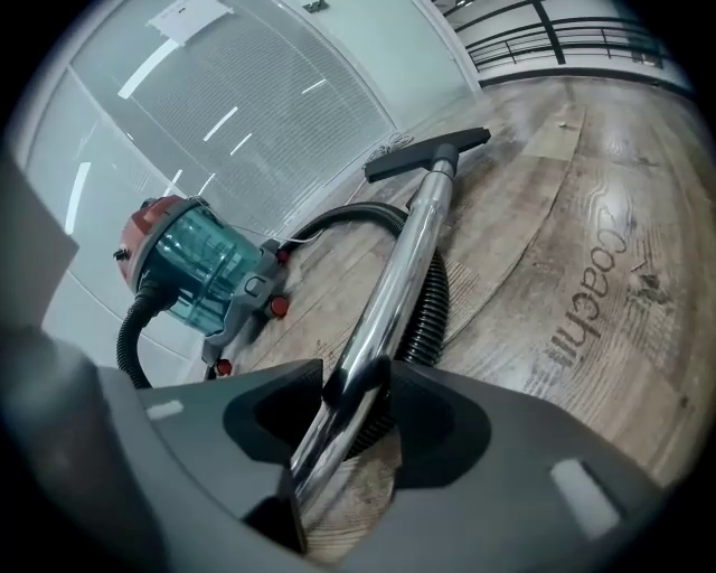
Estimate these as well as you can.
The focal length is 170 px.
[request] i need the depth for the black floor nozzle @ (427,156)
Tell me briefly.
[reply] About 7.2 inches from the camera.
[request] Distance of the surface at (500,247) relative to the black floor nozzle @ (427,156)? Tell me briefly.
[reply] 5.8 inches
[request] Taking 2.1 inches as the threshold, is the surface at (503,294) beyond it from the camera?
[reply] Yes
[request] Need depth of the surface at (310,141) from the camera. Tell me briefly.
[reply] That's 27.8 inches.
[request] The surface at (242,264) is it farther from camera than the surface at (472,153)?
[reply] Yes
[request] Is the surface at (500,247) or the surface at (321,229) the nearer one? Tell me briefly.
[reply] Should be the surface at (500,247).
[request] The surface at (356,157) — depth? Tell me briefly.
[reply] Somewhere near 32.4 inches.
